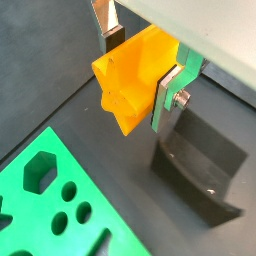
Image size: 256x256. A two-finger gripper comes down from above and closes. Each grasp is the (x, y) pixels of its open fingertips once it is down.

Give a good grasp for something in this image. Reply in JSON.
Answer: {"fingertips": [[181, 208], [184, 165]]}

